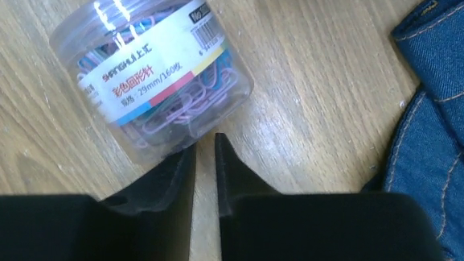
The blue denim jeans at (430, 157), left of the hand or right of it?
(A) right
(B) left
(A)
